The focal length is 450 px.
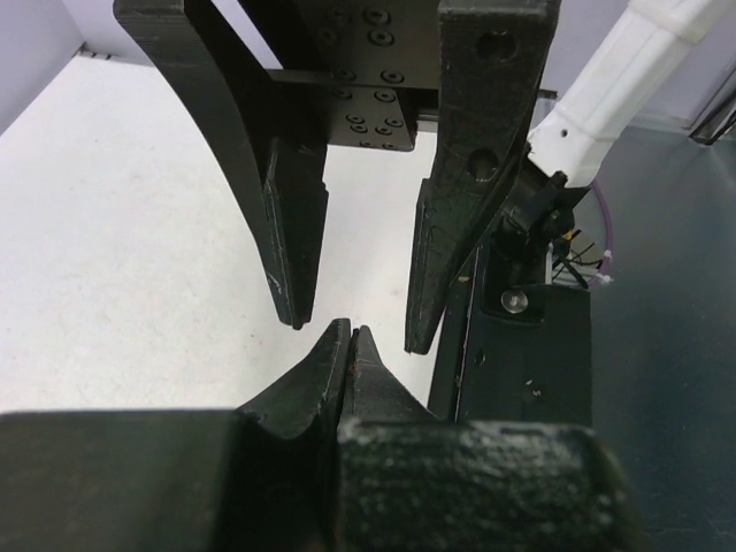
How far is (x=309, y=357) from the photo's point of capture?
0.111m

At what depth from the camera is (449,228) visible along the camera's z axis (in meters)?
0.135

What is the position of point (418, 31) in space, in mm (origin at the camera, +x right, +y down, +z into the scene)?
(14, -66, 118)

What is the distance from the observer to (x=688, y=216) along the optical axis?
0.582m

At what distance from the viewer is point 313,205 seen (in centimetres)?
17.4

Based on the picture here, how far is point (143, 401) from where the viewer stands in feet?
1.547

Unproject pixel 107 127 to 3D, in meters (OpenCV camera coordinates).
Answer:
(-0.395, -0.236, 0.686)

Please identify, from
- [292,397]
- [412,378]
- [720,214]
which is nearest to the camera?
[292,397]

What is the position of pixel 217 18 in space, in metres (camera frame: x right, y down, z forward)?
(-0.037, -0.065, 0.111)

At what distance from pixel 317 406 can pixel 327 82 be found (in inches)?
4.12

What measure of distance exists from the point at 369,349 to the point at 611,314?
485mm

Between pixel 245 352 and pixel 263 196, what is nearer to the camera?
pixel 263 196

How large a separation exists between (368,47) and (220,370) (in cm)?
42.5

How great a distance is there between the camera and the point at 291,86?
0.145 metres

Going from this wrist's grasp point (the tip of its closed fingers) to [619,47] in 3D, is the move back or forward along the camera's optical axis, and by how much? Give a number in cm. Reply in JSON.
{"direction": "forward", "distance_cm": 19.9}

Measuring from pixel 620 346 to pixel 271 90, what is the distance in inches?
19.27

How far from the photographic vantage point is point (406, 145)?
0.169 meters

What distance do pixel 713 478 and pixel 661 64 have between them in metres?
0.379

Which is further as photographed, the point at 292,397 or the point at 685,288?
the point at 685,288

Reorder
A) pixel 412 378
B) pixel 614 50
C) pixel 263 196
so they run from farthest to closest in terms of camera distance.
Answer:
pixel 412 378 > pixel 614 50 > pixel 263 196

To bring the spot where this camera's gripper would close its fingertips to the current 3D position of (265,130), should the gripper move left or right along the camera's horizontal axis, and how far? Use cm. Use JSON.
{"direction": "left", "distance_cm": 2.6}

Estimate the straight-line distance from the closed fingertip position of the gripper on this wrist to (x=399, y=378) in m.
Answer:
0.343

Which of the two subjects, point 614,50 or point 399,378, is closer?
point 614,50

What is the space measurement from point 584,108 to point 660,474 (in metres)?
0.349

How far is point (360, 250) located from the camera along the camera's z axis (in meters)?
0.563

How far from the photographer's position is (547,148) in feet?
1.349

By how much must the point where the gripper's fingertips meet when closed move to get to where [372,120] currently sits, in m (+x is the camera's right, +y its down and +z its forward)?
(0.007, -0.073, 0.008)
